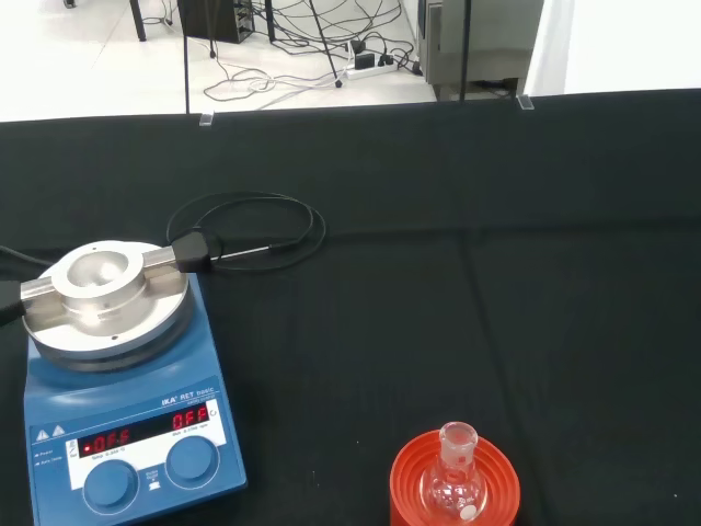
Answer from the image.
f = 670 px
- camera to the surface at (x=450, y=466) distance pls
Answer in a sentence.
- The surface at (x=450, y=466) sits 47.6 cm from the camera.
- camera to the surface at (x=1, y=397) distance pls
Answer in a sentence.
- The surface at (x=1, y=397) sits 62.7 cm from the camera.
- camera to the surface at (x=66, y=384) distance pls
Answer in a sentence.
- The surface at (x=66, y=384) sits 55.7 cm from the camera.
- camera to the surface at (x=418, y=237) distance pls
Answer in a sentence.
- The surface at (x=418, y=237) sits 79.9 cm from the camera.
